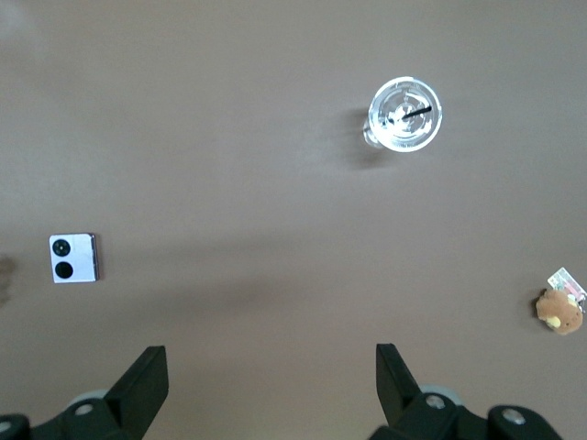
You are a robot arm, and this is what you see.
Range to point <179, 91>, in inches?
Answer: 23.7 in
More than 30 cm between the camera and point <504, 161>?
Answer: Yes
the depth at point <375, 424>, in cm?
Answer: 66.2 cm
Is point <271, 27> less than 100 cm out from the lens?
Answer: Yes
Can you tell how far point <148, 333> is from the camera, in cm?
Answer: 64.5 cm
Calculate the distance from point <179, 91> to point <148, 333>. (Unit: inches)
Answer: 17.1 in
